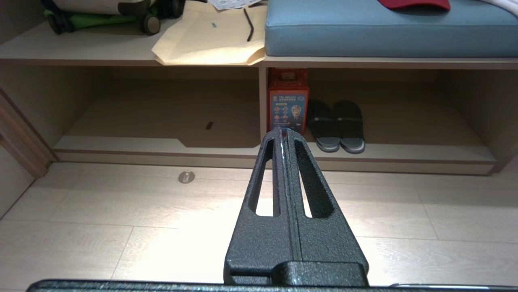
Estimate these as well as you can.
Is the slipper broader than 0.2 metres? Return a boolean.
false
What 3D move in camera directions (left/right, up/down, forward/back) takes the slipper @ <321, 121> to the position of the red box @ <288, 89>?
0.136 metres left, 0.090 metres up, 0.123 metres back
